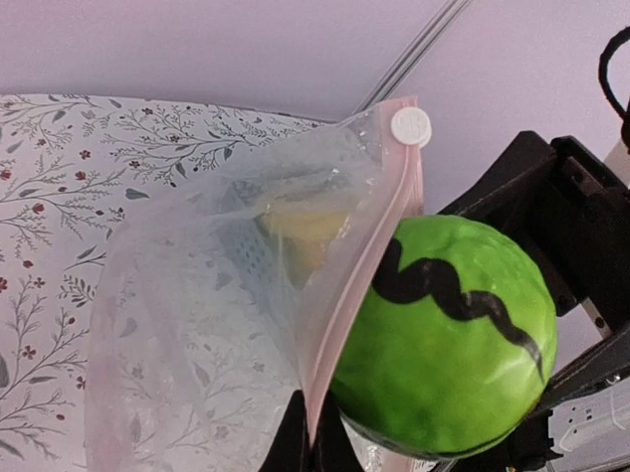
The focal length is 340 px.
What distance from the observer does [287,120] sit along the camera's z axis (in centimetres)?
68.1

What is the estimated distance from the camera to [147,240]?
1.060ft

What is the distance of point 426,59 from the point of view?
0.69m

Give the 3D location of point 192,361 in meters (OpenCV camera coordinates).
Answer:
(-0.111, 0.115, 0.283)

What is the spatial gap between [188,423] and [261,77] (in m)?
0.59

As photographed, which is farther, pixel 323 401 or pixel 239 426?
pixel 239 426

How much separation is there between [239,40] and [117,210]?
0.35 metres

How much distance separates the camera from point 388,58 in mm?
693

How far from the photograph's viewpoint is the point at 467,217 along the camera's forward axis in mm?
124

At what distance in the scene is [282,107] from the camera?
699mm

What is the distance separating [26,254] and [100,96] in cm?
30.3

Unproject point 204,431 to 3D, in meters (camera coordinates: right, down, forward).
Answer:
(-0.099, 0.178, 0.262)

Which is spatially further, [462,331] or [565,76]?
[565,76]

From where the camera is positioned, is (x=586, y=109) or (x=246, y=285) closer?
(x=246, y=285)

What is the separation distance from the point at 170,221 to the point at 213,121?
28.7 centimetres

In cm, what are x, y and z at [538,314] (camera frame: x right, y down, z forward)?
(5.5, 1.9, 7.0)

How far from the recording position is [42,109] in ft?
1.21

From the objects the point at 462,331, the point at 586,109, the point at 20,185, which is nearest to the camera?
the point at 462,331

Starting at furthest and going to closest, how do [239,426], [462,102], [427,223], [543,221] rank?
[462,102] → [239,426] → [543,221] → [427,223]

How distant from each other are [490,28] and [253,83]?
517 mm

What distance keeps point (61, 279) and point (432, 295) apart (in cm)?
36.4

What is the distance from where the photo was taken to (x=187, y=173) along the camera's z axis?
0.46m

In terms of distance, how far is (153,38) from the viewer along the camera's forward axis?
42.5 centimetres
